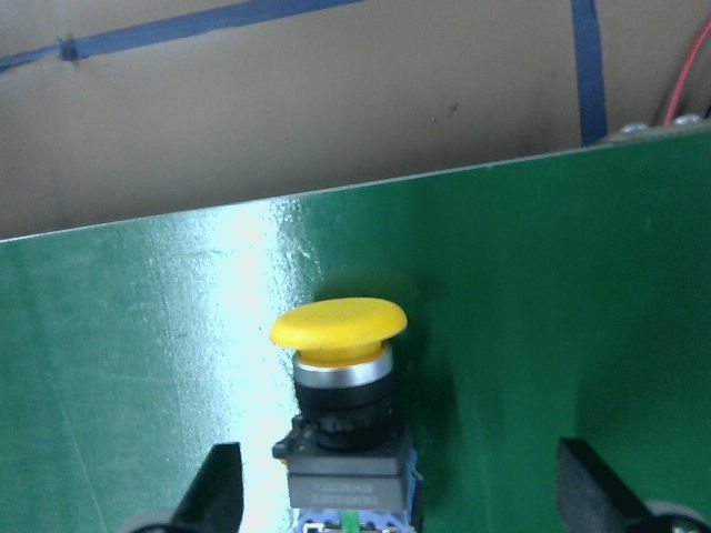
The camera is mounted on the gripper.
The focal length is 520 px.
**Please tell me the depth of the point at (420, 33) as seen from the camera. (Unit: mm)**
about 224 millimeters

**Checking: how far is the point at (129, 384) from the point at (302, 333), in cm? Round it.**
about 8 centimeters

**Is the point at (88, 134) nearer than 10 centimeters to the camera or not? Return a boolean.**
false

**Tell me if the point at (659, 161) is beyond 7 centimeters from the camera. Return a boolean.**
true

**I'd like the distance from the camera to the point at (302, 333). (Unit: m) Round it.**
about 0.15 meters

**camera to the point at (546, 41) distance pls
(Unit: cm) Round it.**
about 21 centimeters

